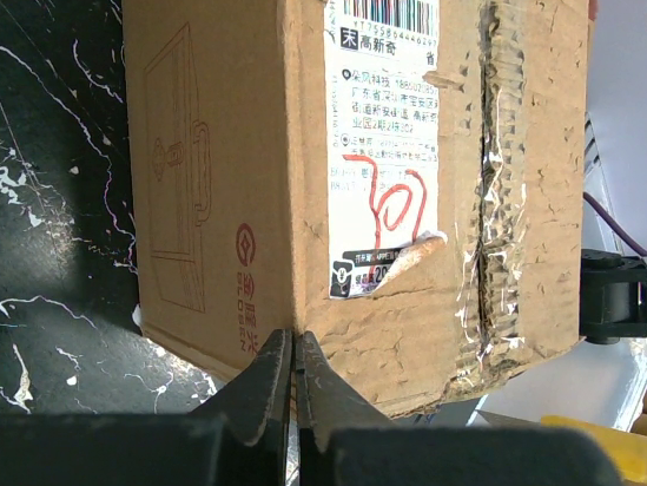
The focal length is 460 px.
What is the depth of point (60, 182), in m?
0.266
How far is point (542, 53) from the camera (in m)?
0.206
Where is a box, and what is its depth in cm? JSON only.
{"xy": [289, 197], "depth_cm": 13.7}
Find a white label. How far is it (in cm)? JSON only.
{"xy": [381, 35], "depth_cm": 15.1}
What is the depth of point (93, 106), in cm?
27.4
